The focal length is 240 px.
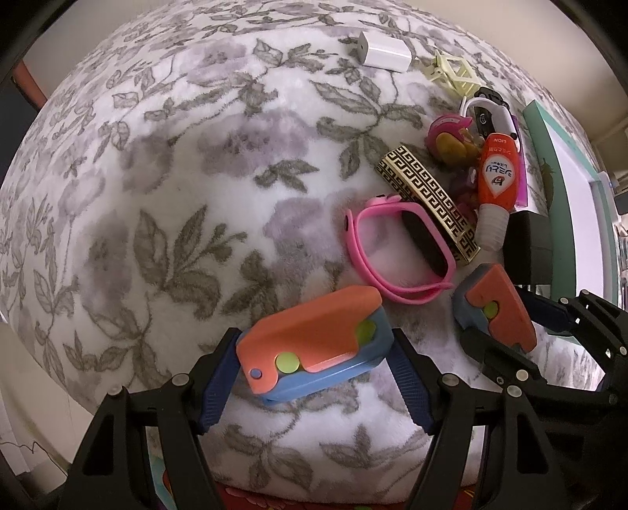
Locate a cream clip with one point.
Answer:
(457, 72)

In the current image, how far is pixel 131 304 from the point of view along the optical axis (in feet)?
0.374

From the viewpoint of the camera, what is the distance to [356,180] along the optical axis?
13.4cm

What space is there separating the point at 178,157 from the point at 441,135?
6.72 inches

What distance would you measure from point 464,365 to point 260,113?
21.4cm

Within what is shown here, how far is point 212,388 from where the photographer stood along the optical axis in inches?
2.98

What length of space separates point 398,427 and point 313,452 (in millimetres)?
52

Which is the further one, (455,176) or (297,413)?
(455,176)

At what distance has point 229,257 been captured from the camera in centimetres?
12.3

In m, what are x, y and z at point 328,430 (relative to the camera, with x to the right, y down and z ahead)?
(0.008, 0.089, 0.111)

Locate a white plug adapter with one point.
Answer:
(385, 51)

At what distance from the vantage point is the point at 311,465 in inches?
4.17

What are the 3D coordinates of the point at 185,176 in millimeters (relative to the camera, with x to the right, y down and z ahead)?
(-80, -58, 128)

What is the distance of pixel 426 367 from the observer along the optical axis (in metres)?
0.081

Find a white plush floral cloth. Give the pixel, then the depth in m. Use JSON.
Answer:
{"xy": [176, 188], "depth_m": 0.127}

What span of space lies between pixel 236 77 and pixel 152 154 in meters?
0.093

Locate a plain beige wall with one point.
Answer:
(510, 23)

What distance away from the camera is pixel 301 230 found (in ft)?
0.419

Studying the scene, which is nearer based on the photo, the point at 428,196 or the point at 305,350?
the point at 305,350

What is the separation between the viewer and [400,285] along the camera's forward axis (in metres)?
0.127
